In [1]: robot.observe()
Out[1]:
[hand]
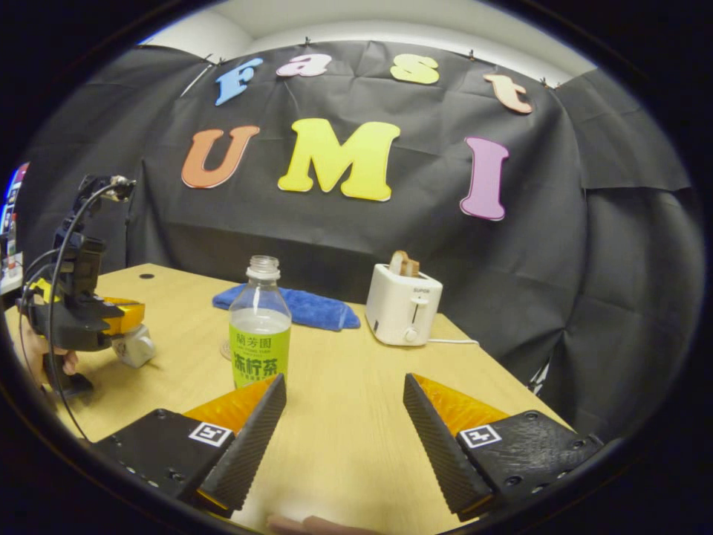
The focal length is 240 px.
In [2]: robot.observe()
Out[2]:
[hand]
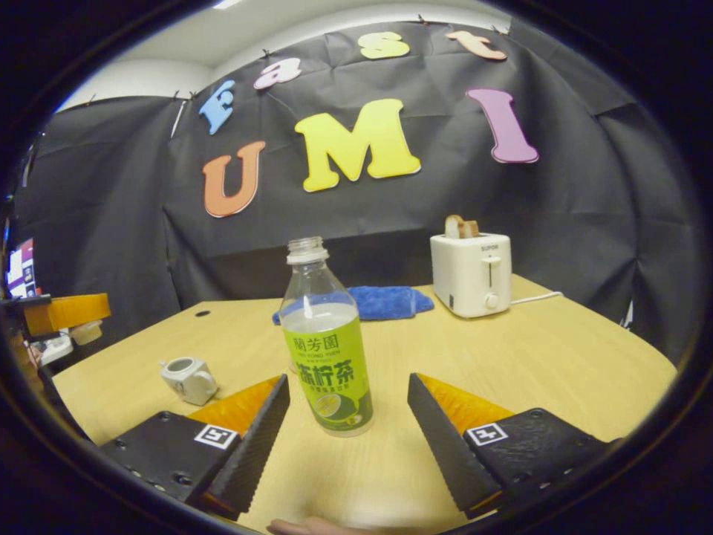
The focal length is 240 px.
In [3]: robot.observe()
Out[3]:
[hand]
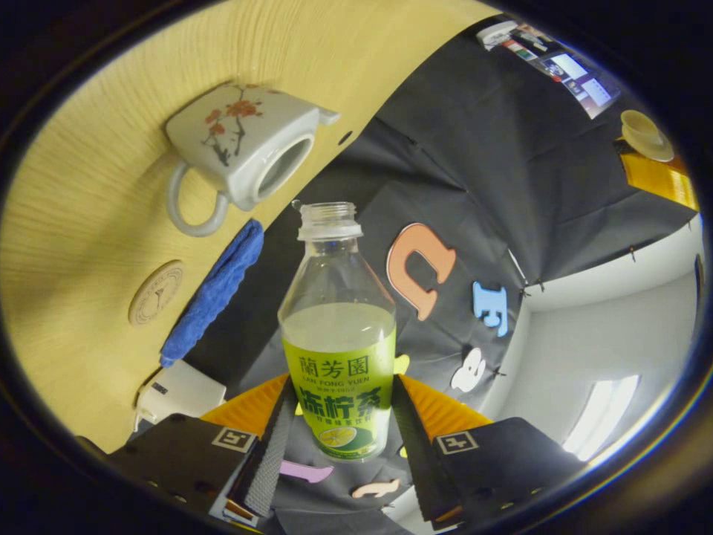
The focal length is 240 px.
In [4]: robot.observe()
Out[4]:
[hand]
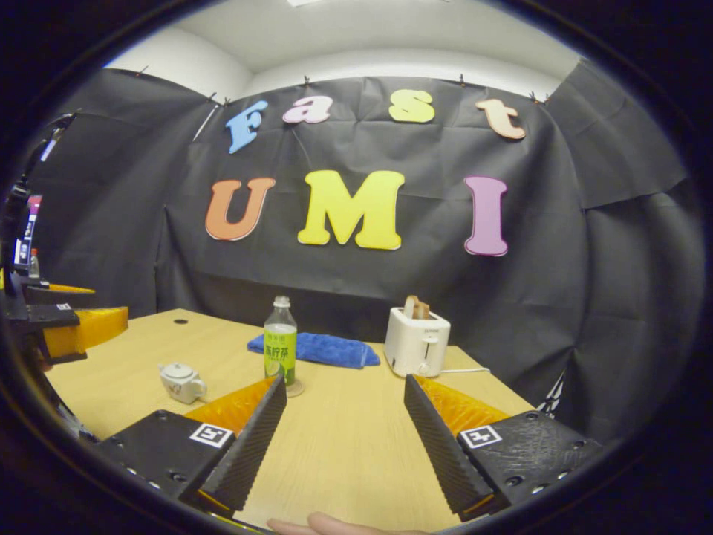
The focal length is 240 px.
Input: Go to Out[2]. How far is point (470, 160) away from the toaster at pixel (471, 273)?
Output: 0.374 m
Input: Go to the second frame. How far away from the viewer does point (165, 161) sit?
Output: 0.864 m
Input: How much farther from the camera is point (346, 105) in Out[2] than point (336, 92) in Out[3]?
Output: 0.362 m
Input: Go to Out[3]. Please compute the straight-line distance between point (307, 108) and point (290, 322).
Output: 0.114 m
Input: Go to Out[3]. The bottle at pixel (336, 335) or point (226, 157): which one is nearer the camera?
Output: point (226, 157)
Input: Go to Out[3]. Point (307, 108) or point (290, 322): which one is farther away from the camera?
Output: point (290, 322)
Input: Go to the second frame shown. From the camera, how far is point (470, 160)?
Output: 0.520 m
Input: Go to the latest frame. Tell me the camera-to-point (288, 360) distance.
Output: 0.394 m
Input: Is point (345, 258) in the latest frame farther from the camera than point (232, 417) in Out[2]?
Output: yes
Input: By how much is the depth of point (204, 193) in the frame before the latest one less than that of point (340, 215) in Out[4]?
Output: 0.610 m
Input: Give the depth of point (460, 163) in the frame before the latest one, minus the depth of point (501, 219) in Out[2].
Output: 0.317 m
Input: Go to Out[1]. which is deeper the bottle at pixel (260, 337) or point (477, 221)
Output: point (477, 221)
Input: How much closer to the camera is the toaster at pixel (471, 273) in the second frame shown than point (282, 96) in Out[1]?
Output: 0.295 m
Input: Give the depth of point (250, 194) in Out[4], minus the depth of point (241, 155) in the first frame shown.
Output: 0.184 m
